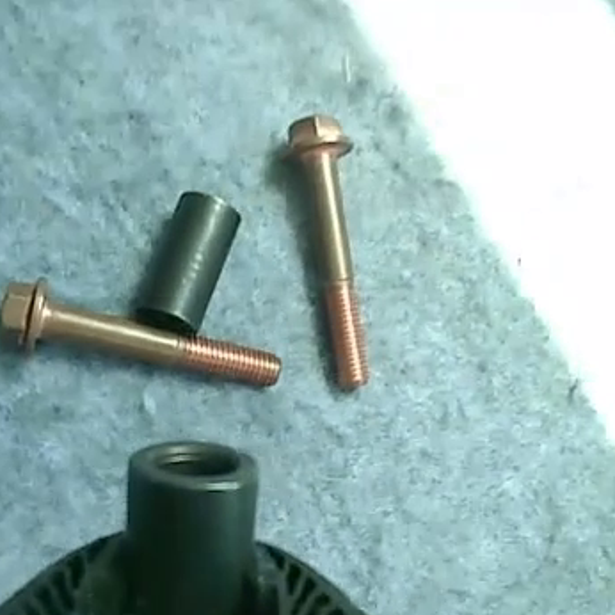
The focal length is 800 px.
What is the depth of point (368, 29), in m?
0.245
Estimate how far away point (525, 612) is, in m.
0.240
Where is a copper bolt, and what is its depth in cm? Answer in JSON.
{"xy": [36, 317], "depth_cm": 19.9}
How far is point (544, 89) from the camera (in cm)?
25.7
